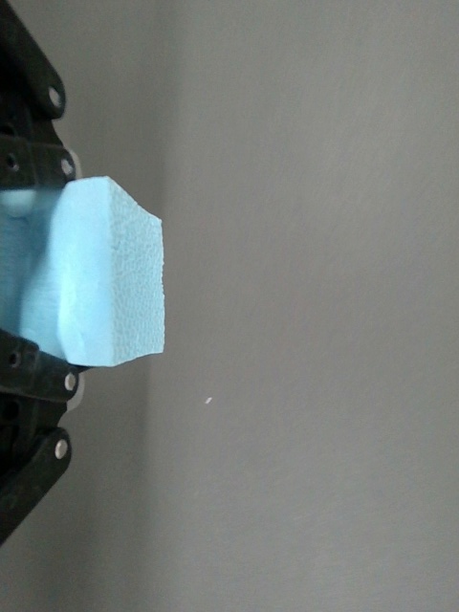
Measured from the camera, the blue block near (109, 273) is 0.108 metres away.
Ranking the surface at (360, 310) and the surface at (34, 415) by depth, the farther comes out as the surface at (360, 310).
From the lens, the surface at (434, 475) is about 0.279 metres away.
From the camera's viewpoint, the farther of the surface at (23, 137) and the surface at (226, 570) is the surface at (226, 570).
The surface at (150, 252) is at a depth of 0.143 metres.
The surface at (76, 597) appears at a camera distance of 0.299 metres.
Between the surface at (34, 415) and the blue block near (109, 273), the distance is 0.046 metres.
